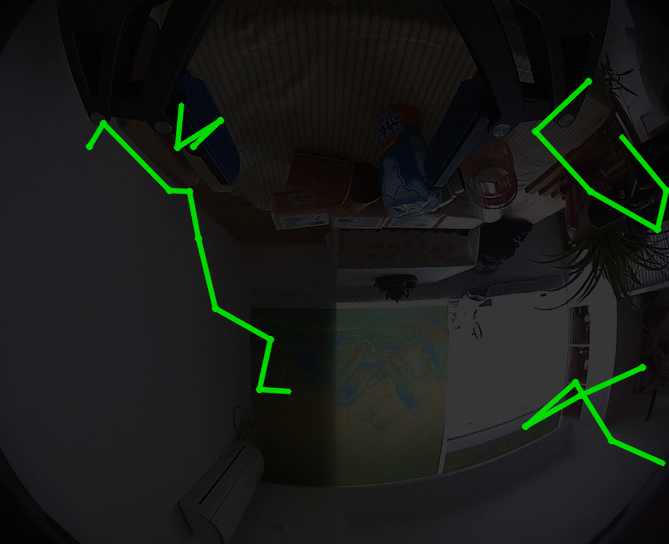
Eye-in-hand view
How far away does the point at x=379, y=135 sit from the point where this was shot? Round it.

0.27m

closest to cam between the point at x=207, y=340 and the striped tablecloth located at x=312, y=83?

the striped tablecloth located at x=312, y=83

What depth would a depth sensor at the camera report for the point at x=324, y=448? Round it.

1.49m

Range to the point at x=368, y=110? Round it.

0.27m

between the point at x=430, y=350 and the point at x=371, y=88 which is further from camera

the point at x=430, y=350

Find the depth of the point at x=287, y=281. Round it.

1.82m

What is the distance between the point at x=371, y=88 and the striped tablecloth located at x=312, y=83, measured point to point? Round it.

0.06m

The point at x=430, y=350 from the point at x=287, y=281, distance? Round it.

1.15m

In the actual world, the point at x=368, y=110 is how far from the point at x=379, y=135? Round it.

0.03m

